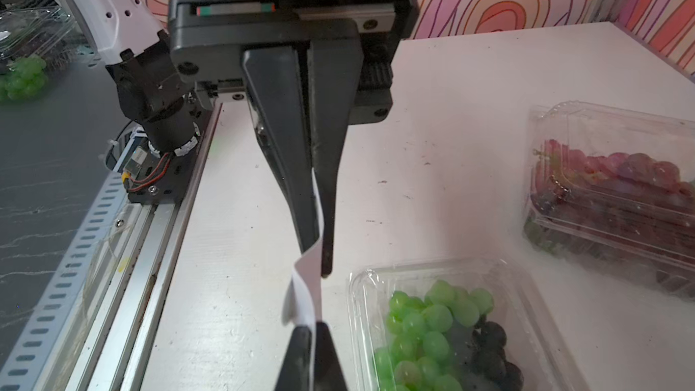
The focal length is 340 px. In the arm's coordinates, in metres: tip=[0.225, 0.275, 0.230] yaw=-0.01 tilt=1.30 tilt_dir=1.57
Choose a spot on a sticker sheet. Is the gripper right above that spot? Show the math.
Sticker sheet: at (301, 291)
Going straight down, the gripper lands: below the picture
Gap right in the picture ≈ -0.004 m
Gap up in the picture ≈ 0.009 m
Picture right, in the arm's axes = (cos(yaw), sin(yaw)) = (cos(-0.01), sin(-0.01)) = (1.000, -0.010)
Picture up, in the arm's axes = (-sin(yaw), cos(yaw)) = (0.010, 1.000)
Move = gap right · picture right + gap up · picture up = -0.004 · (1.000, -0.010) + 0.009 · (0.010, 1.000) = (-0.004, 0.009) m
New position = tip + move = (0.225, 0.275) + (-0.004, 0.009) = (0.221, 0.284) m
Length of the move = √((-0.004)² + 0.009²) = 0.010 m
Lined up (within 0.02 m)? 0.010 < 0.02, so yes
